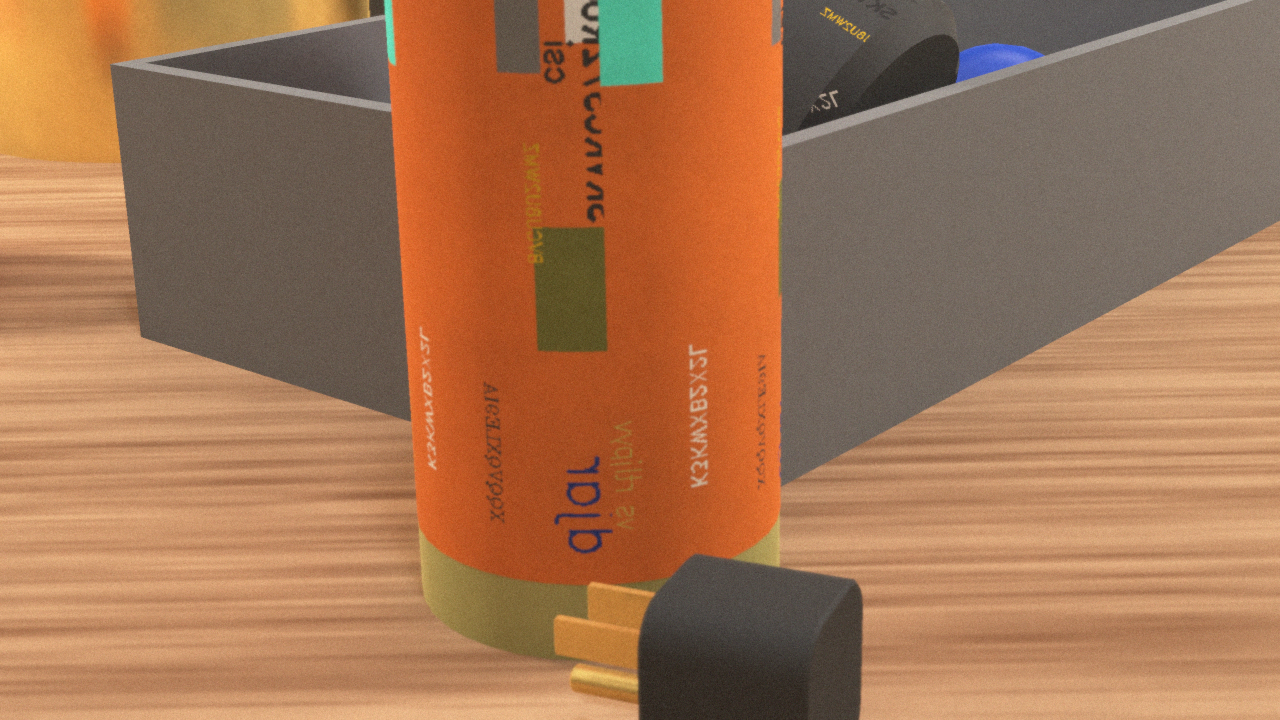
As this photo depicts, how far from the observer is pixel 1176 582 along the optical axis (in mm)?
361

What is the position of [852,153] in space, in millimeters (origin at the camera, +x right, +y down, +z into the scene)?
(46, -44, 404)

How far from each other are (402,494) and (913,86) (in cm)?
16.4

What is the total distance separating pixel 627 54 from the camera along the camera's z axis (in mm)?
301

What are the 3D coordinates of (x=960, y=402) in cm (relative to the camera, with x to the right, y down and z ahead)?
(7.7, 1.0, 45.5)

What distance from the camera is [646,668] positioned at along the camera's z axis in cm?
28.6

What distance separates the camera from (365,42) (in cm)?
54.8

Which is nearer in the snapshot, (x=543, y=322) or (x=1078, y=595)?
(x=543, y=322)

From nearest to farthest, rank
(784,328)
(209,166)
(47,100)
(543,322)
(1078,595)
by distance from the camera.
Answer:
(543,322)
(1078,595)
(784,328)
(209,166)
(47,100)

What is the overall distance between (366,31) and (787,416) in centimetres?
21.0

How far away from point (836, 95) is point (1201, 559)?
0.456 feet

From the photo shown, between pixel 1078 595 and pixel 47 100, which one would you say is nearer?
pixel 1078 595

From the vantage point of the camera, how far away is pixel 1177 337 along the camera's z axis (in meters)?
0.497

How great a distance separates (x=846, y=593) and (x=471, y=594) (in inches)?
3.19

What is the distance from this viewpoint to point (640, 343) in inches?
12.48

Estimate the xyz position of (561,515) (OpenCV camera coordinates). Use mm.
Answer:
(-14, 27, 327)

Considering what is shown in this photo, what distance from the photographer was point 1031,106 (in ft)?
1.514

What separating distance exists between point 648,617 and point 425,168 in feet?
0.287

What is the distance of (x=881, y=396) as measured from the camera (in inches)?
17.07

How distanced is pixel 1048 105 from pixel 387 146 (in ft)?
0.540

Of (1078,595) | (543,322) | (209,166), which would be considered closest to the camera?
(543,322)

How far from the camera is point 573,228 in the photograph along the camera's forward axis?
309 millimetres

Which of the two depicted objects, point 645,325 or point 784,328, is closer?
point 645,325
